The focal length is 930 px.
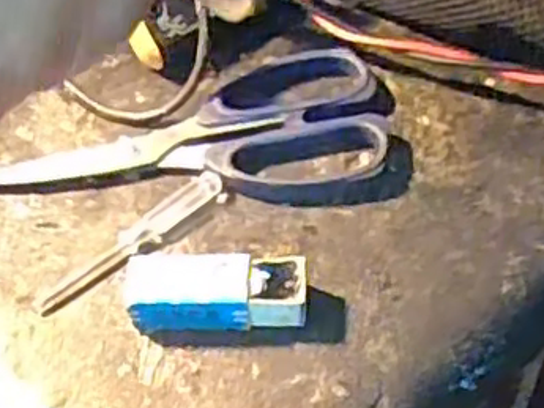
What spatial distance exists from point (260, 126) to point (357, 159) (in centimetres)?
4.4

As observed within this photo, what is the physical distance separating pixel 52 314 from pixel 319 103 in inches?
5.78

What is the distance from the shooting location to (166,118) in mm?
425

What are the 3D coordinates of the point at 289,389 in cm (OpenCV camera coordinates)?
(0.6, 6.9, 33.6)

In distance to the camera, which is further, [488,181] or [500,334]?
[488,181]

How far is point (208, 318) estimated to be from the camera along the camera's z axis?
350mm

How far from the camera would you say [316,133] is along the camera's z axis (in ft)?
1.32

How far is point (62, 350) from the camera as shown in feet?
1.17

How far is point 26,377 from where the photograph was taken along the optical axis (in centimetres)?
34.9

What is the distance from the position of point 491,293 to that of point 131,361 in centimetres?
13.9

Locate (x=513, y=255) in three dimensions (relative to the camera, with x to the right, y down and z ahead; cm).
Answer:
(9.3, 2.1, 36.4)

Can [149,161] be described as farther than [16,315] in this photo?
Yes

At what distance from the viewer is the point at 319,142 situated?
40.4cm

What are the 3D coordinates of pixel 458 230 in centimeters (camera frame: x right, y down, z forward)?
(7.3, 1.1, 37.3)

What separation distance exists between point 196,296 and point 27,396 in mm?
75

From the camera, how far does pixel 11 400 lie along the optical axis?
34.2cm

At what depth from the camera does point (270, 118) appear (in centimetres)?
41.3

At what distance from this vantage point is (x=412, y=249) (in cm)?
36.9

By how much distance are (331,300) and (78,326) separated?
0.10 metres

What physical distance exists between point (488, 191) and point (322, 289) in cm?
8.1
